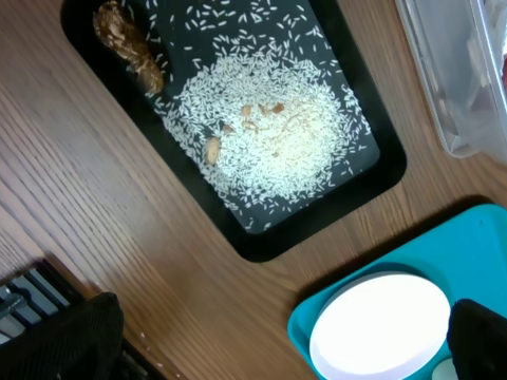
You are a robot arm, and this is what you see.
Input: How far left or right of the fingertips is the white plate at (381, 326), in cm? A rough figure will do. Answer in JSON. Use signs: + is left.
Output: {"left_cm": -12}
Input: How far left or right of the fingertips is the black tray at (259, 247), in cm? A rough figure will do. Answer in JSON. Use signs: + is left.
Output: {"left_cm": 3}
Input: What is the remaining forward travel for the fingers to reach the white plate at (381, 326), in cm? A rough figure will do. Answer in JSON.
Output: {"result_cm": 26}
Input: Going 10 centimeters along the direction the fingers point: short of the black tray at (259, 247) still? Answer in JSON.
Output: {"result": true}
